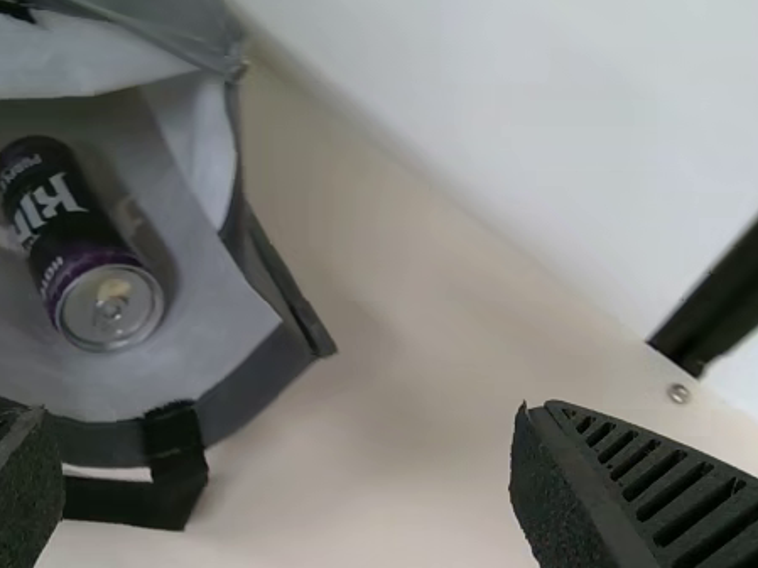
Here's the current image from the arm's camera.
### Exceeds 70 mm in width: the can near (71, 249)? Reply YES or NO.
NO

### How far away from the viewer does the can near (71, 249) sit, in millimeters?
324 mm

